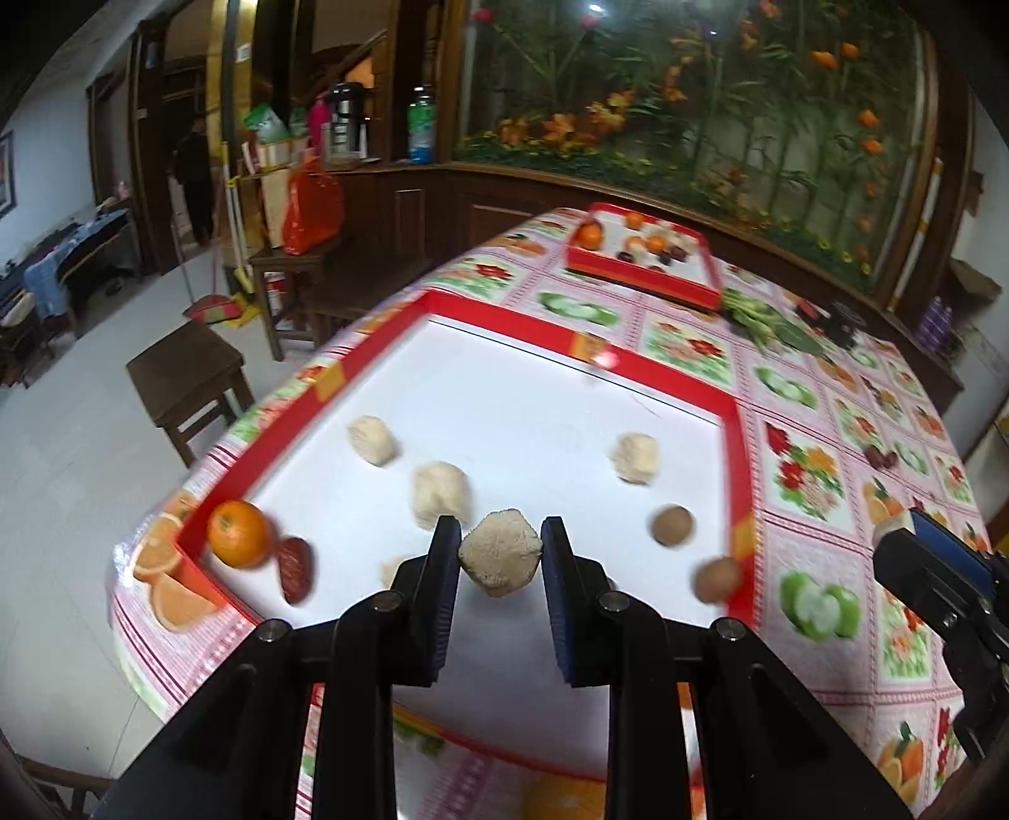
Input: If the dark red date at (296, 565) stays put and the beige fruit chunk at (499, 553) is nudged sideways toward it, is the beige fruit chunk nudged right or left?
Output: left
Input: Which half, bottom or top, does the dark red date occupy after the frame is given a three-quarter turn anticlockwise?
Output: top
